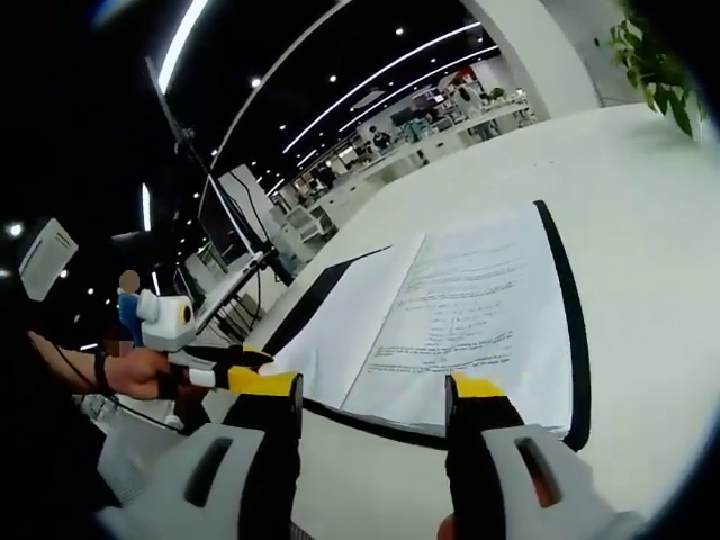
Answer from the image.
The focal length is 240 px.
Operator: Give the depth of the spot at x=295, y=154 relative to the camera.
Robot: Roughly 497 cm
Operator: Would you say the spot at x=473, y=244 sits under 53 cm away from the camera?
Robot: Yes
Operator: What depth would a depth sensor at the camera report for the spot at x=466, y=268?
Robot: Roughly 25 cm
Operator: Is the spot at x=349, y=293 more than 22 cm from where the picture was taken?
Robot: Yes
Operator: Any idea how far the spot at x=349, y=293 is from the spot at x=475, y=344?
Robot: Roughly 25 cm
Operator: Estimate how far the spot at x=295, y=154 lies from the spot at x=413, y=264 in the physical scene.
Robot: Roughly 575 cm
